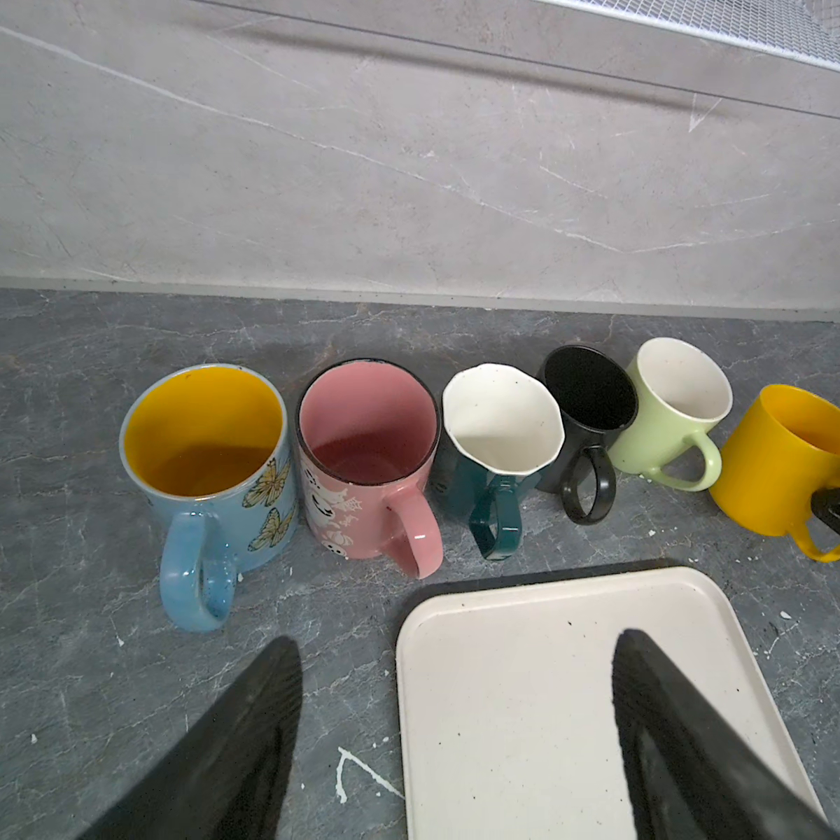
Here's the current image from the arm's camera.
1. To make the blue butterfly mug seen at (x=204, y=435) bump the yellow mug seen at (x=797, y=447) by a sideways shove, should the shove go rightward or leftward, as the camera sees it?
rightward
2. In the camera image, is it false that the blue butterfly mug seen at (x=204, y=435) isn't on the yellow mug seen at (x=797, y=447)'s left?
yes
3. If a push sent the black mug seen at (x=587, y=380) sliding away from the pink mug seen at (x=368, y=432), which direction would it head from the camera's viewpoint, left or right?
right
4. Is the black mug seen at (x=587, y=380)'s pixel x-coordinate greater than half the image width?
yes
